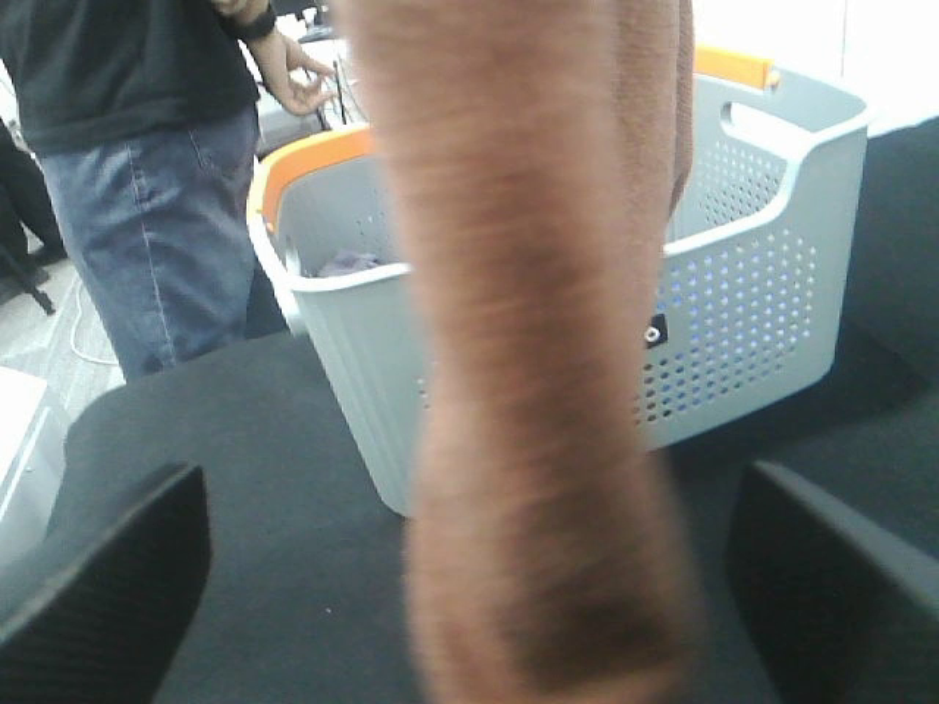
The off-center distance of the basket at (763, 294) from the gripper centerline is 15 cm right.
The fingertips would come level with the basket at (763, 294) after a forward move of 24 cm.
